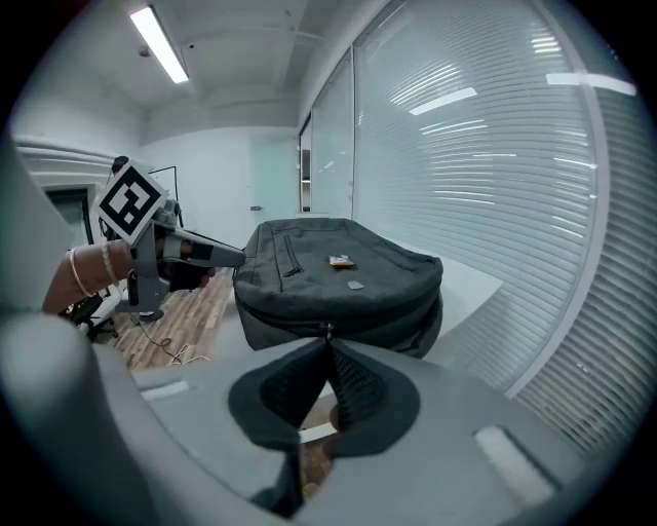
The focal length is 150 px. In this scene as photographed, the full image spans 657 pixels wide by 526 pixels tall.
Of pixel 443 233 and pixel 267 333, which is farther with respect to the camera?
pixel 443 233

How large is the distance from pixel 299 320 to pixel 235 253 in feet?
0.458

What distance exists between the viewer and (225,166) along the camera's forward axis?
2162mm

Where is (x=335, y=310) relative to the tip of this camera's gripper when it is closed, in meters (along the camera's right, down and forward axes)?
(0.011, -0.016, 0.012)

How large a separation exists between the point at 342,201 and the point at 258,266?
1.049 m

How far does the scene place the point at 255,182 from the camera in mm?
2434

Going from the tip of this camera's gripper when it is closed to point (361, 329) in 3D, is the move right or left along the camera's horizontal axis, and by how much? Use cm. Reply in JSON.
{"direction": "right", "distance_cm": 3.4}

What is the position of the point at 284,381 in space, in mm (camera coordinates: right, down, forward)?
(-21, 56, 61)

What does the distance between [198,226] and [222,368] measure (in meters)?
3.311

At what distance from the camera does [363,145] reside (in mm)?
812

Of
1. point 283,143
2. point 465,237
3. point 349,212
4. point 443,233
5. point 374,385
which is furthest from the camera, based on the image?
point 283,143

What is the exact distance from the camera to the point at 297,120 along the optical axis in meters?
2.292

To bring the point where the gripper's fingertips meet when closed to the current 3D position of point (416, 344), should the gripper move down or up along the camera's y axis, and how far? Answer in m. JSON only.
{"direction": "down", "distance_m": 0.020}

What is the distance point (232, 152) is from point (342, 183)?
245.3 cm

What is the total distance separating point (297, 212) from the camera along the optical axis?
112.80 inches

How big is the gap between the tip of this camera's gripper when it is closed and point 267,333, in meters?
0.061

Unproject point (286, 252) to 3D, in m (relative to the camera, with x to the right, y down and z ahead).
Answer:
(-0.095, -0.024, 0.336)

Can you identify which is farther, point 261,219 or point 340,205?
point 261,219

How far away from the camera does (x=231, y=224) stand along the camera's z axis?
8.243 feet

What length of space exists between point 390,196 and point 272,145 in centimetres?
276.3

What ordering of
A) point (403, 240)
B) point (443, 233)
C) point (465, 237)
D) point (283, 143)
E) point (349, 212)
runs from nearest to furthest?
point (465, 237)
point (443, 233)
point (403, 240)
point (349, 212)
point (283, 143)

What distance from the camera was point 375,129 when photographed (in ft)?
2.274

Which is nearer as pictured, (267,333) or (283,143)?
(267,333)

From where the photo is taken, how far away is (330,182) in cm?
134.5

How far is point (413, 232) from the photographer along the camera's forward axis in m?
0.608

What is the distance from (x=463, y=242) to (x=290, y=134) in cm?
324.4

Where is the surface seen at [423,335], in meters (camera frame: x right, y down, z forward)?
(0.089, 0.069, 0.128)
